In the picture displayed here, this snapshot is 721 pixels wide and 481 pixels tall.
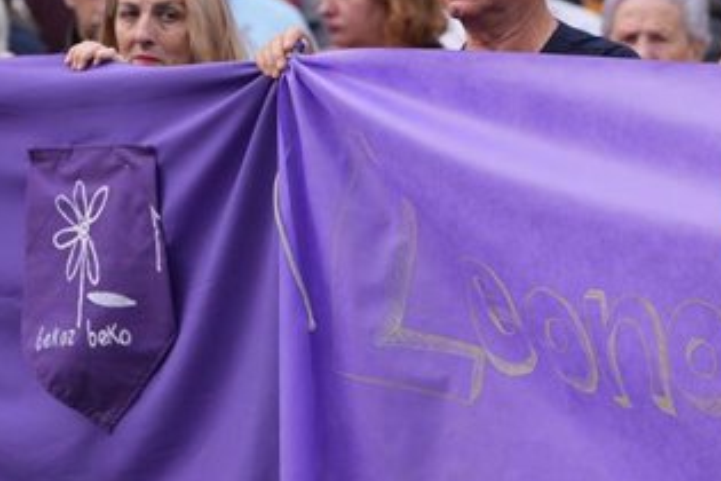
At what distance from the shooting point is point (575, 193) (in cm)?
1096

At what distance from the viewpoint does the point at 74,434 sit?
40.3ft

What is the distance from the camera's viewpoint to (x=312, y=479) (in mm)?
11582

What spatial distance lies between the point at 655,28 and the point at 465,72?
3.44 meters

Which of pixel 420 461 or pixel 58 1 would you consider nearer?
pixel 420 461

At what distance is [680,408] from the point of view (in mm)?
10580

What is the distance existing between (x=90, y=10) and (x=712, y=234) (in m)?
6.00

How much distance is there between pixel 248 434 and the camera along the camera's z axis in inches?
468

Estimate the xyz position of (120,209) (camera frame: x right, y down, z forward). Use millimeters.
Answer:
(-503, -65, 12063)

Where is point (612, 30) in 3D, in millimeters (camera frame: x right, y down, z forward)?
(653, -543, 14941)

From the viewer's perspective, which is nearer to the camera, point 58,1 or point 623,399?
point 623,399

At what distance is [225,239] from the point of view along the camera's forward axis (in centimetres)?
1191

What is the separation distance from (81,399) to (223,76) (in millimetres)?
775

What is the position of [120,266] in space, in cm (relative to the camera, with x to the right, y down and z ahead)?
(-50, 5, 1200)

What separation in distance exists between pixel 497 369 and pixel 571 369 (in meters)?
0.25

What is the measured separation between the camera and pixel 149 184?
1205 centimetres

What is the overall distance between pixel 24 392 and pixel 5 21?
4269 millimetres

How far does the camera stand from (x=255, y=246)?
39.1ft

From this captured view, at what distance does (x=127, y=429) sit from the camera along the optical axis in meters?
12.1

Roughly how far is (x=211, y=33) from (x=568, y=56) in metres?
1.88

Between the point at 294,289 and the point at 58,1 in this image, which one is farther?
the point at 58,1
